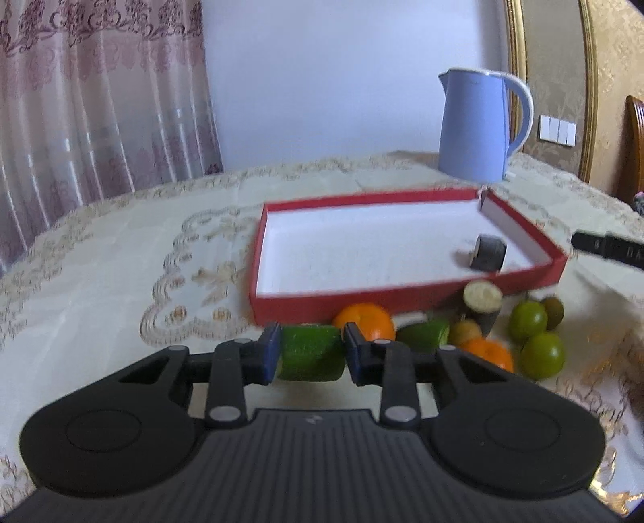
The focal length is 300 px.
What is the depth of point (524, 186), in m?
0.508
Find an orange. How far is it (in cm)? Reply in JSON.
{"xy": [374, 322], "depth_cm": 19.3}
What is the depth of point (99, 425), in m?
0.046
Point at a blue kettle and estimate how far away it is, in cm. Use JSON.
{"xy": [475, 151], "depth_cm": 50.4}
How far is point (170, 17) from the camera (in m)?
0.817
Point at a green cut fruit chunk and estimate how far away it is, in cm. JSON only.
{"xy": [312, 349], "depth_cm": 13.9}
